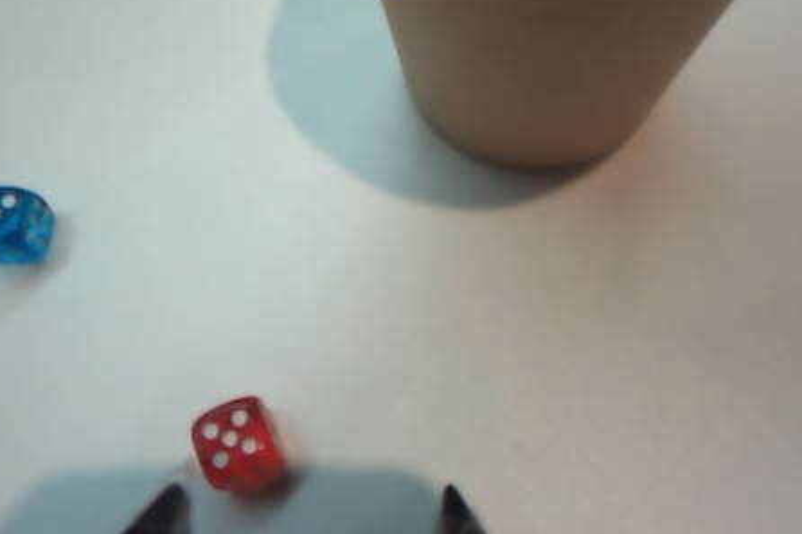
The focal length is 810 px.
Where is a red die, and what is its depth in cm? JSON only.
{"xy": [236, 441], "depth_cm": 12.9}
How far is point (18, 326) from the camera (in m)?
0.152
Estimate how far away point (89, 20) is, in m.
0.180
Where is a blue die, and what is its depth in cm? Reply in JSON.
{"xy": [8, 223], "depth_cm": 14.7}
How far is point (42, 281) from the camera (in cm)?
15.5
